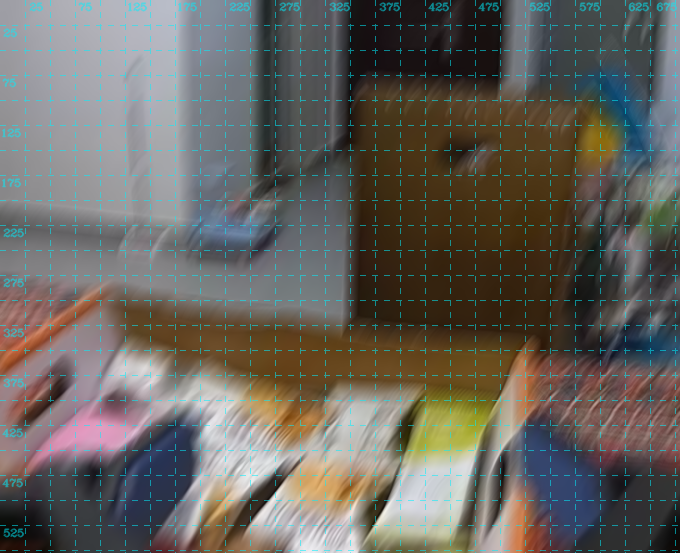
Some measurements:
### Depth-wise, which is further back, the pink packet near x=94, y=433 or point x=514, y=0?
point x=514, y=0

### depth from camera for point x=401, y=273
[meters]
1.15

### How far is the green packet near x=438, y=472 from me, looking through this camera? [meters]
0.38

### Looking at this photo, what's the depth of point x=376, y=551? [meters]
0.33

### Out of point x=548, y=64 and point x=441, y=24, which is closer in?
point x=548, y=64

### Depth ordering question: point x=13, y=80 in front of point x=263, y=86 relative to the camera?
Yes

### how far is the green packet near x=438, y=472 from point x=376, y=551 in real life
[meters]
0.07

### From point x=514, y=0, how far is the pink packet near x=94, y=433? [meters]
4.49

